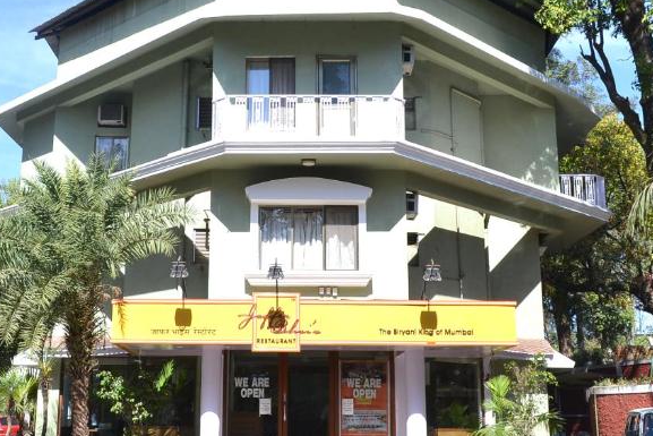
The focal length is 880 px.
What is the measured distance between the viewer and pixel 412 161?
18.6m

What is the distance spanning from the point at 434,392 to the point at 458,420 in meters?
0.81

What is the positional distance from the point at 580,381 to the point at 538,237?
13873 millimetres

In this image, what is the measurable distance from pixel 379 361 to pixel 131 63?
30.3 ft

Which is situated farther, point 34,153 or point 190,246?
point 34,153

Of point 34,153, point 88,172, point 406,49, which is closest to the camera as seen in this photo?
point 88,172

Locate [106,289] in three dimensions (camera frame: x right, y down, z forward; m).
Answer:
(-4.21, 1.37, 16.79)

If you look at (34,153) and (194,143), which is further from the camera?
(34,153)

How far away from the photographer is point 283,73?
1980 centimetres

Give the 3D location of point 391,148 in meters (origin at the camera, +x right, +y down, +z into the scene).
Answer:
(1.30, -1.40, 18.03)

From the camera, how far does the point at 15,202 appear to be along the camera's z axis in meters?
17.1

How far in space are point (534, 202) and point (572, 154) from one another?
937 cm

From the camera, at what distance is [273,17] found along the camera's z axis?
1914 cm

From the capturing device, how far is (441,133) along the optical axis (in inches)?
840

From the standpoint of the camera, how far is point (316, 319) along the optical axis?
1611 centimetres

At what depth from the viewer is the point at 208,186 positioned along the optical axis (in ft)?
62.7

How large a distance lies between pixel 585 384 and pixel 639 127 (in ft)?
49.9

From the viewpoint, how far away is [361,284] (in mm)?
18251

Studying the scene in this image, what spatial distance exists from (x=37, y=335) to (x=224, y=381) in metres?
4.33

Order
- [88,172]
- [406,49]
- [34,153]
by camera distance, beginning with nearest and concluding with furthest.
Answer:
[88,172], [406,49], [34,153]

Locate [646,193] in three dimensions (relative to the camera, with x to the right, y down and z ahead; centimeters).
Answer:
(544, -43, 1539)

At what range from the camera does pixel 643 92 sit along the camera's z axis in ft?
73.0

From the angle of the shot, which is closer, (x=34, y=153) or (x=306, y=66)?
(x=306, y=66)
